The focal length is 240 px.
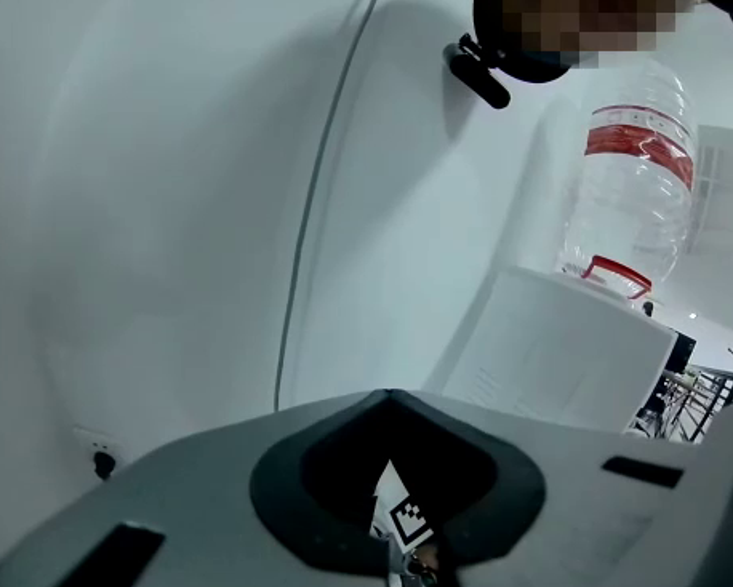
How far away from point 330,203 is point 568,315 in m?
0.336

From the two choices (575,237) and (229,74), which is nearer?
(229,74)

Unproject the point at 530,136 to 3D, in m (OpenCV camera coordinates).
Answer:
(0.278, -0.268, 0.310)

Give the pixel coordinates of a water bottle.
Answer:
[634,173]

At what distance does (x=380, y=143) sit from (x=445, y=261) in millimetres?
184

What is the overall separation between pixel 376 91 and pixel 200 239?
9.34 inches

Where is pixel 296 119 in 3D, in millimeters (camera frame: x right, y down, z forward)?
(-71, -167, 198)

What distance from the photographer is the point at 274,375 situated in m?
0.291

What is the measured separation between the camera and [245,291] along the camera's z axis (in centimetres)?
24.5

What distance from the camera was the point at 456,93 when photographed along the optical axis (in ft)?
0.789

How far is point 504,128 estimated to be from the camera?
0.286 metres

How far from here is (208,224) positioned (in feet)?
0.679

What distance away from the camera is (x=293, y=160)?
0.214m

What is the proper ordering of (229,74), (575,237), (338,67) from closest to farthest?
(229,74)
(338,67)
(575,237)

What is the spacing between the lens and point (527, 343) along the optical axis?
30.9cm

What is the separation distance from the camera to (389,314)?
32.9cm

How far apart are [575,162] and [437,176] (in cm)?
41.6

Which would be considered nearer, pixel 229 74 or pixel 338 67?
pixel 229 74

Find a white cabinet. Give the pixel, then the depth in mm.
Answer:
(557,351), 268 mm
